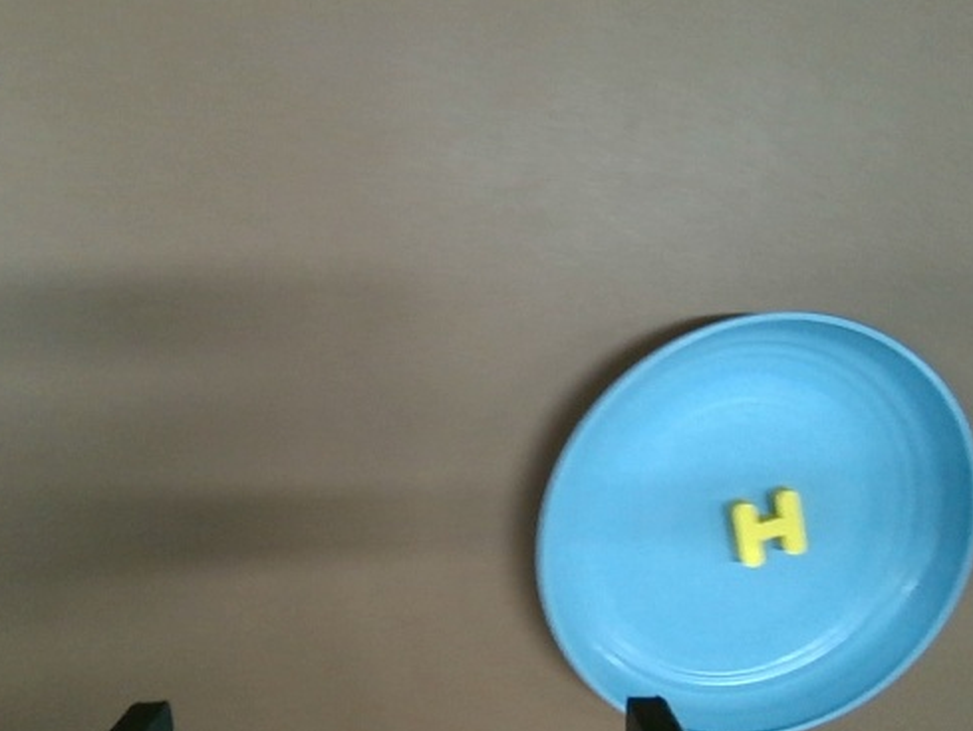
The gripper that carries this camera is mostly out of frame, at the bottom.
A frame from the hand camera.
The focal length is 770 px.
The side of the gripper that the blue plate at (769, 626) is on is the right.
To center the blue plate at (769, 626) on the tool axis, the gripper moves 16.2 cm right and 5.6 cm down.
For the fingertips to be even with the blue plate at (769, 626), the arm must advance 19.2 cm.
